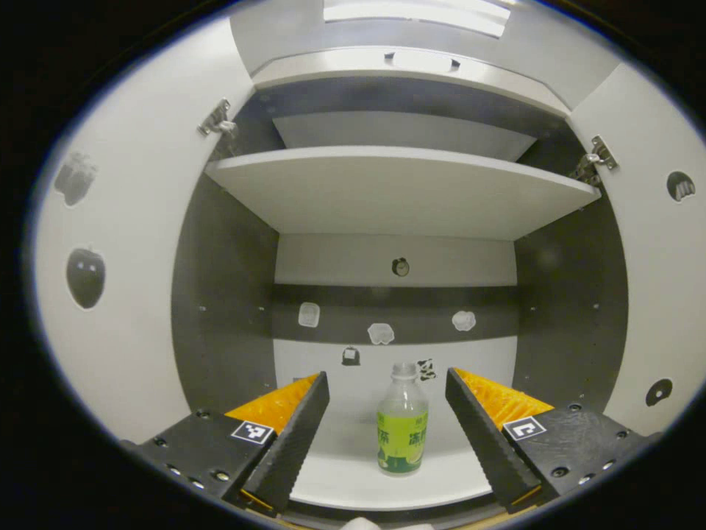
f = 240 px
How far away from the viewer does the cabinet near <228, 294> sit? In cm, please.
28.1 cm
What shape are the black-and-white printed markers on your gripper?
Square
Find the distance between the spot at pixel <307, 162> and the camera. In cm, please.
19.4 cm
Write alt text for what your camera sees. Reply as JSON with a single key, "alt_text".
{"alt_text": "Wide-angle view from a robot gripper reaching into an open white and grey cabinet with stickers on its walls, with a green-labelled bottle between the gripper fingers."}
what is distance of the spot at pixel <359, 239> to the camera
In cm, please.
44.6 cm
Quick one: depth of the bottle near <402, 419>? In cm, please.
20.9 cm
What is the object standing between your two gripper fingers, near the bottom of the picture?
A plastic bottle
